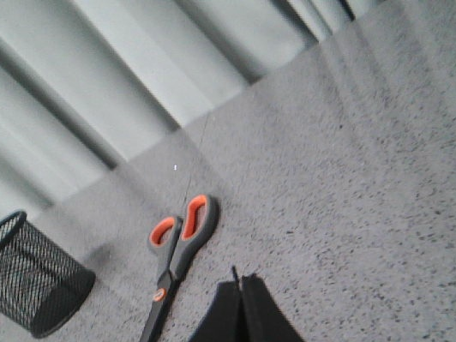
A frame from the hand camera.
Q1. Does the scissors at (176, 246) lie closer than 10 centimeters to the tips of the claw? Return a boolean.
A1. False

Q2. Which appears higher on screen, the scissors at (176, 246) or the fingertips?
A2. The scissors at (176, 246)

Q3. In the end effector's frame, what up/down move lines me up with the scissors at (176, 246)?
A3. 10.0 centimeters down

